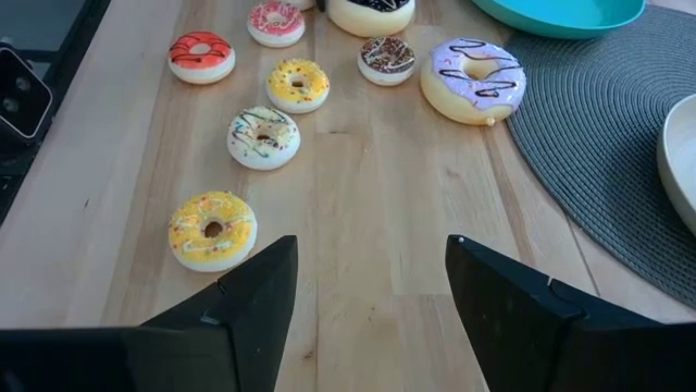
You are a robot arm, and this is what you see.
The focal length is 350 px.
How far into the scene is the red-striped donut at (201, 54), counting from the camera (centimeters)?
From the viewpoint of this photo, the red-striped donut at (201, 54) is 27.0 centimeters away.

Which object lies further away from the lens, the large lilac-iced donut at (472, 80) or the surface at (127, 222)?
Ranking the large lilac-iced donut at (472, 80) and the surface at (127, 222) by depth, the farther comes out as the large lilac-iced donut at (472, 80).

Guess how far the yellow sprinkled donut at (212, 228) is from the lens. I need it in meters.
The yellow sprinkled donut at (212, 228) sits 0.210 meters from the camera.

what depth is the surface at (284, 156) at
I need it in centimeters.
Relative to the camera, the surface at (284, 156) sits at a depth of 23.7 centimeters.

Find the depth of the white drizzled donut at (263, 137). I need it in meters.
The distance between the lens and the white drizzled donut at (263, 137) is 0.239 meters.

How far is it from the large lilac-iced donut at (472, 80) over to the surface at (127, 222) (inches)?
Taking depth into account, the large lilac-iced donut at (472, 80) and the surface at (127, 222) are 10.3 inches apart.

